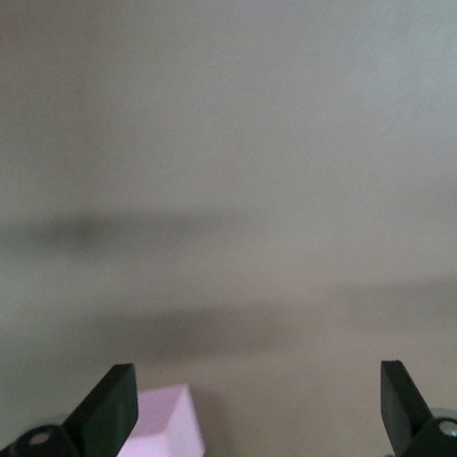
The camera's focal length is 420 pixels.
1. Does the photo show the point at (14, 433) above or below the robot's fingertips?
below
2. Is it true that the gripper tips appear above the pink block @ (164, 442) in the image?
yes
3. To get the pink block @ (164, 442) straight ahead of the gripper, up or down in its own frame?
down
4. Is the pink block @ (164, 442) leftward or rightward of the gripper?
left
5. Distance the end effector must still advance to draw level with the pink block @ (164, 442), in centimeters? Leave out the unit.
7.4
